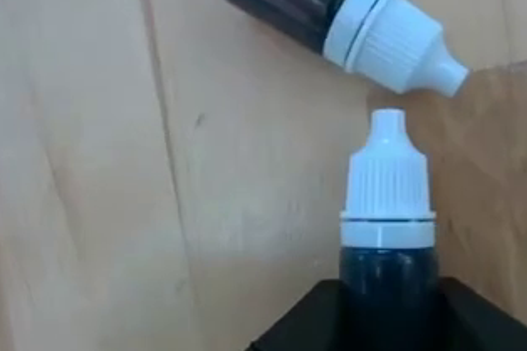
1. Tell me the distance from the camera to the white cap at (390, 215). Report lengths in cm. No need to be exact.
9cm
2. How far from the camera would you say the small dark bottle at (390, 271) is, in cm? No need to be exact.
9cm
